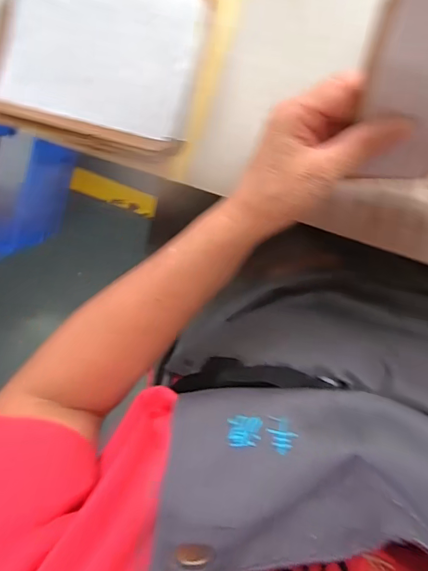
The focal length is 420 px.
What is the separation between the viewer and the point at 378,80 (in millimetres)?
222

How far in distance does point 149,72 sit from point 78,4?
8.5 centimetres

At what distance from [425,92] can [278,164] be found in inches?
3.88

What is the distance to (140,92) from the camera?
0.328 metres

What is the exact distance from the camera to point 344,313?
0.387m

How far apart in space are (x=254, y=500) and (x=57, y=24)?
0.371 metres

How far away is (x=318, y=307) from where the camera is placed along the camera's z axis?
1.309ft

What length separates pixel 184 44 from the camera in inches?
12.13

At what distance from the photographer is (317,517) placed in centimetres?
19.9

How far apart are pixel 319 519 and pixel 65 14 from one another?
1.269ft

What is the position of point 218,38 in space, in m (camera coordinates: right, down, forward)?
(0.003, -0.212, 0.321)

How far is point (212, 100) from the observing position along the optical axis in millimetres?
342

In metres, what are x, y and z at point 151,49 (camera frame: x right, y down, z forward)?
(-0.052, -0.196, 0.315)

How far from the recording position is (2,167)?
1177mm

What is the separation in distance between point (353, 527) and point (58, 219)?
3.591ft

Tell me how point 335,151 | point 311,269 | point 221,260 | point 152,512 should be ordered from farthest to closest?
point 311,269, point 221,260, point 335,151, point 152,512

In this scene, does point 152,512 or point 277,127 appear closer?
point 152,512

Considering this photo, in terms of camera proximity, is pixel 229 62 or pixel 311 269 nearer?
pixel 229 62

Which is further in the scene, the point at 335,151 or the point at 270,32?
the point at 270,32

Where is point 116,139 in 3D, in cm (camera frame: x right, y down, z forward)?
(-8.3, -12.6, 34.2)

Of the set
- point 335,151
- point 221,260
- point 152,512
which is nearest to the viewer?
point 152,512

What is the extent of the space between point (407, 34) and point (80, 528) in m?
0.284

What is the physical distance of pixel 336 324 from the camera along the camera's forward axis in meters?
0.378
